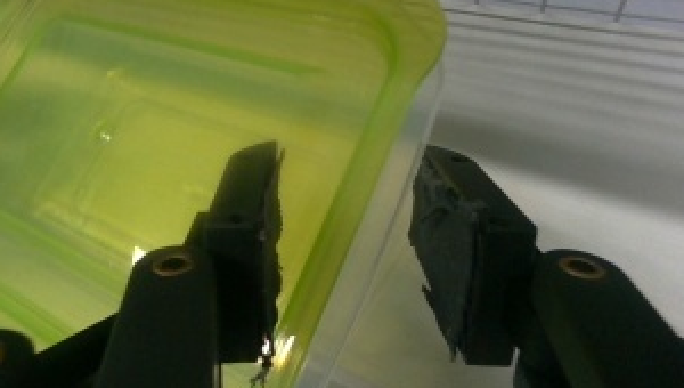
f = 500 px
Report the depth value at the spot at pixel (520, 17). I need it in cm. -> 19.4 cm
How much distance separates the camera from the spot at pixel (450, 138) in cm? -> 16.9 cm
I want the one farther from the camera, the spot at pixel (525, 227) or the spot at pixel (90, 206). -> the spot at pixel (90, 206)
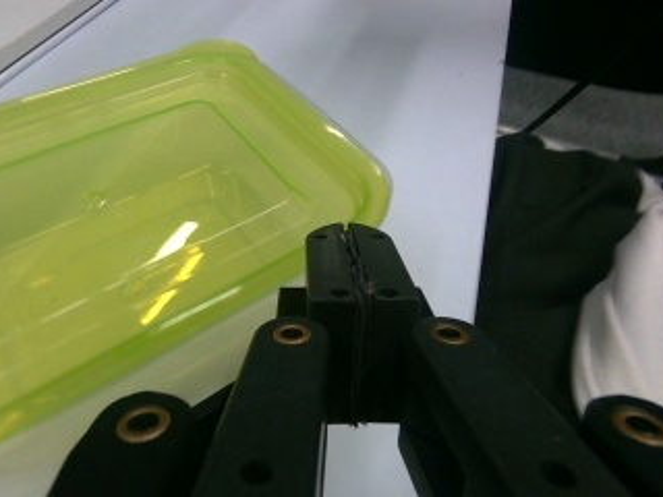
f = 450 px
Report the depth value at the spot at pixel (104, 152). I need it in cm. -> 19.9 cm
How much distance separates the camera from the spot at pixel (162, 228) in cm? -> 17.7 cm
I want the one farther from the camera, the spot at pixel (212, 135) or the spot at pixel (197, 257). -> the spot at pixel (212, 135)
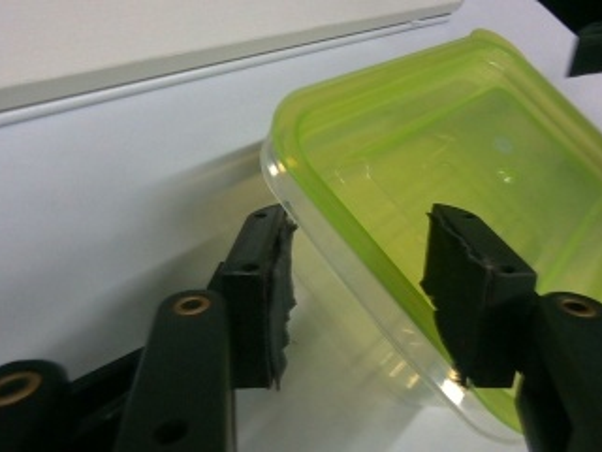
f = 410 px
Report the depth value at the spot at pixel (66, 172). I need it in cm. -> 13.1 cm
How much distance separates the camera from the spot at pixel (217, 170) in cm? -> 15.2 cm
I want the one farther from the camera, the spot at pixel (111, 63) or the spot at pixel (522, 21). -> the spot at pixel (522, 21)
